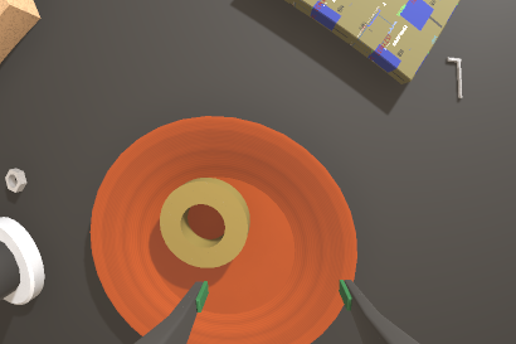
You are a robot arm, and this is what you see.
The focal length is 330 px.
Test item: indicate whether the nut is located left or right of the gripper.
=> left
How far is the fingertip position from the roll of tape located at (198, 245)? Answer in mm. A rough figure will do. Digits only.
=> 93
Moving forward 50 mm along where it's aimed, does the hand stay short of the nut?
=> Yes
